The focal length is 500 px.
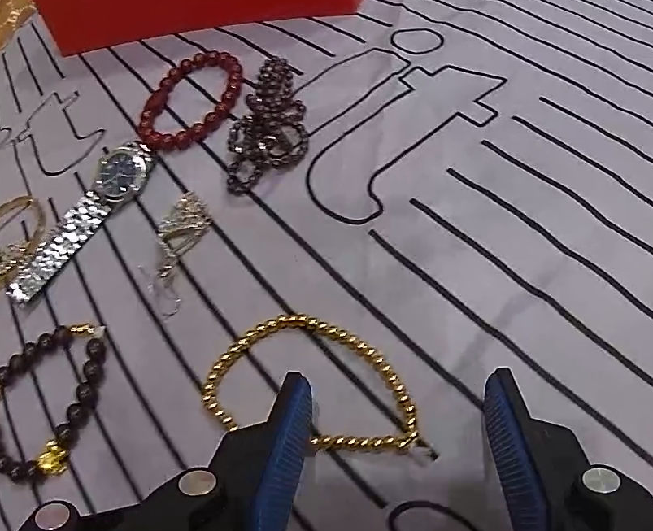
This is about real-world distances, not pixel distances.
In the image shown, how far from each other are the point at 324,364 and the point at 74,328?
0.098 metres

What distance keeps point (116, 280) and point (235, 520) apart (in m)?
0.134

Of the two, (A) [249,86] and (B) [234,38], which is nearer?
(A) [249,86]

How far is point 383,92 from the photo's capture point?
0.678 ft

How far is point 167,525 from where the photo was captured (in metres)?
0.069

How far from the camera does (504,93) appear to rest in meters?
0.191

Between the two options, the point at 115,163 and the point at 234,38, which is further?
the point at 234,38

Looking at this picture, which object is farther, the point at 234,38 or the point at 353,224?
the point at 234,38

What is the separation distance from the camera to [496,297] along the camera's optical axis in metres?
0.144

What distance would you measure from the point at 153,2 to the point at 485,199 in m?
0.237

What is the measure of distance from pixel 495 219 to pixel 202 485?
124 mm

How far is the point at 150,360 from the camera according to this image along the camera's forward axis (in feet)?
0.527

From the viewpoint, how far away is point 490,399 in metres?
0.112

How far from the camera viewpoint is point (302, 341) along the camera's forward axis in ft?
0.499

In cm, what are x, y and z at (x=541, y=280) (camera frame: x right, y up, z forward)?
(6.5, -0.5, 14.3)

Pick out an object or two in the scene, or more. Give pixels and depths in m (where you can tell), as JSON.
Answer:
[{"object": "gold bead bracelet", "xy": [367, 351]}, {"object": "striped bed", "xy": [598, 242], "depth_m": 0.145}]

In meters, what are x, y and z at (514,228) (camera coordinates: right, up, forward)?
(0.061, 0.012, 0.156)

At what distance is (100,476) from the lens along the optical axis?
141mm
